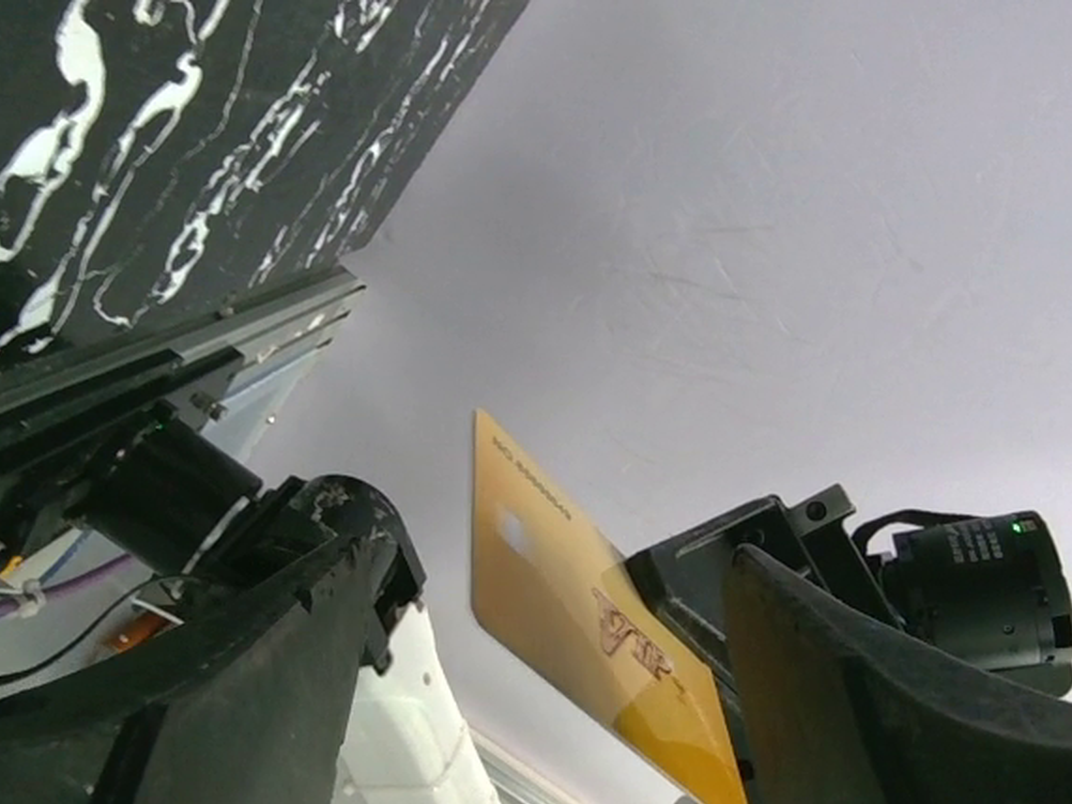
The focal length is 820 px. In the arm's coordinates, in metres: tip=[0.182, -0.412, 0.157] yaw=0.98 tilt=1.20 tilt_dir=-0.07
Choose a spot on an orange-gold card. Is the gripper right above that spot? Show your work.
Orange-gold card: at (554, 600)
Where the gripper would land: (541, 555)
Gap right in the image ≈ 0.000 m
Gap up in the image ≈ 0.013 m (measured in the arm's xy plane; from this camera angle, the point appears below the landing spot)
Image right, in the arm's axes = (cos(yaw), sin(yaw)) = (cos(0.98), sin(0.98)) = (0.557, 0.830)
Image up, in the arm's axes = (-sin(yaw), cos(yaw)) = (-0.830, 0.557)
Move = gap right · image right + gap up · image up = 0.000 · (0.557, 0.830) + 0.013 · (-0.830, 0.557) = (-0.011, 0.007) m
Goal = tip + move = (0.182, -0.412) + (-0.011, 0.007) = (0.171, -0.405) m
Length of the move = √((-0.011)² + 0.007²) = 0.013 m
Lined up (within 0.02 m)? 0.013 < 0.02, so yes
